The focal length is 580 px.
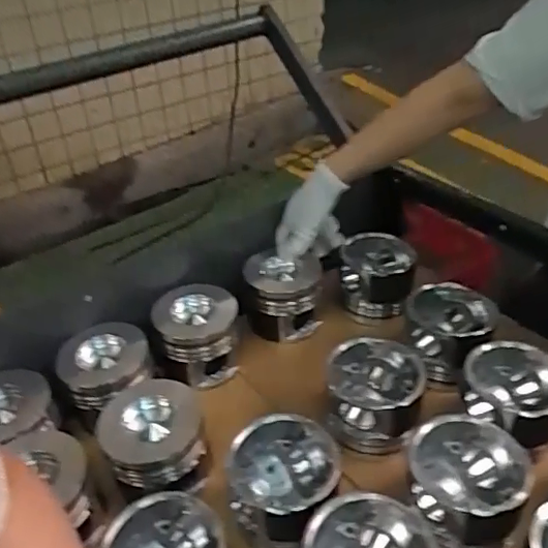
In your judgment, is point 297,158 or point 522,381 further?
point 297,158

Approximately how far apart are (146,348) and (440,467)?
39.0 centimetres

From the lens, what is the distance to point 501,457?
0.58 metres

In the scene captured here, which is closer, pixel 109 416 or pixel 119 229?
pixel 109 416

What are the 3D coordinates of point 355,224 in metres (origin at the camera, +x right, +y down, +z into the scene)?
(0.145, -0.088, 1.034)

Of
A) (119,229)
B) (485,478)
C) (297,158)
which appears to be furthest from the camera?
(297,158)

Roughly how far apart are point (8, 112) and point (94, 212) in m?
0.47

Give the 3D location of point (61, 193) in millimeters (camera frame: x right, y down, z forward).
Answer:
(-836, -315, 2276)

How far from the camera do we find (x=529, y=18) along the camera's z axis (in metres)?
0.71

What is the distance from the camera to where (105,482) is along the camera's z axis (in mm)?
619

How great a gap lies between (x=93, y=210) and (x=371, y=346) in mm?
1839

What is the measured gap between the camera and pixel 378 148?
0.89m

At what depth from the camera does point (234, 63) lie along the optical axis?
2.46 m

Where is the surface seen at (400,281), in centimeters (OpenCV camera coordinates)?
(18.0, 1.1, 82.4)

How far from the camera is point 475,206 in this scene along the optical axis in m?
0.86

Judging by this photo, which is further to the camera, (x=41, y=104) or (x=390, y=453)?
(x=41, y=104)

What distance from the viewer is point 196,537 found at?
0.53 metres

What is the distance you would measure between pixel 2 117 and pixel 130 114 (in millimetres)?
467

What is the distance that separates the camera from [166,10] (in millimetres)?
2275

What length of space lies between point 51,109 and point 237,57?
760 millimetres

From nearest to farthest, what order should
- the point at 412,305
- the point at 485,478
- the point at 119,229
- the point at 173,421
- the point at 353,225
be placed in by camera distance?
the point at 485,478
the point at 173,421
the point at 412,305
the point at 353,225
the point at 119,229

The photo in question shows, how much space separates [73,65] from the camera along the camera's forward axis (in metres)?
0.94

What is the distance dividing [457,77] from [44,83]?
0.69 metres
